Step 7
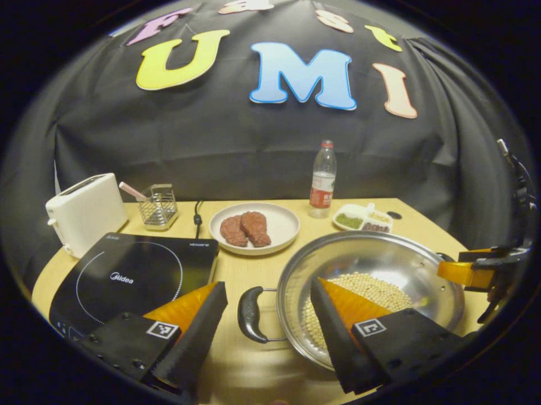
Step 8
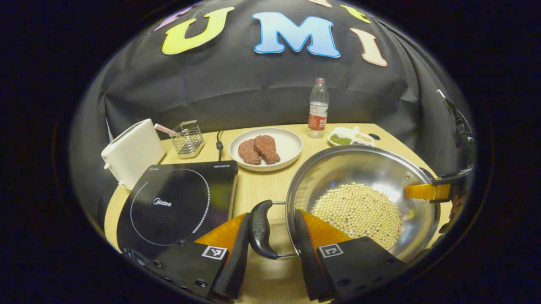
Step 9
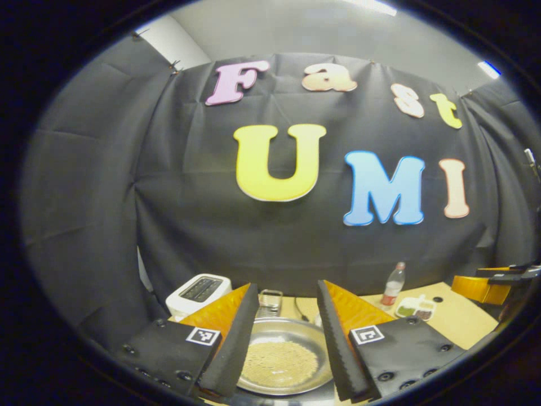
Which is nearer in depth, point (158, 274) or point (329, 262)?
Point (329, 262), it seems.

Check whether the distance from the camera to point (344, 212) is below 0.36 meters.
No.

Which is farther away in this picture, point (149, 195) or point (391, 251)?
Point (149, 195).

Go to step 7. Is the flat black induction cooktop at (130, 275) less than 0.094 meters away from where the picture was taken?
No.

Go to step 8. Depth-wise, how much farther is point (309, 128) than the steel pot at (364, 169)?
By about 0.231 meters.

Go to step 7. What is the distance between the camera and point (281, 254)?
I'd say 0.354 meters.

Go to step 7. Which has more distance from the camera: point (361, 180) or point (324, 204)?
Farther: point (361, 180)

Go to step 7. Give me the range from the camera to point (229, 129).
Around 0.510 meters.

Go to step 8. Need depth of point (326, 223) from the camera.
Point (326, 223) sits about 0.101 meters away.

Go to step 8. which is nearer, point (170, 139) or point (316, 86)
Looks like point (316, 86).

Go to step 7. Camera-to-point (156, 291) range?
Roughly 0.182 meters.

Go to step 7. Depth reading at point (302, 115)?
0.504 meters or so.

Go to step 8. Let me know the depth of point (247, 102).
Around 0.505 meters.

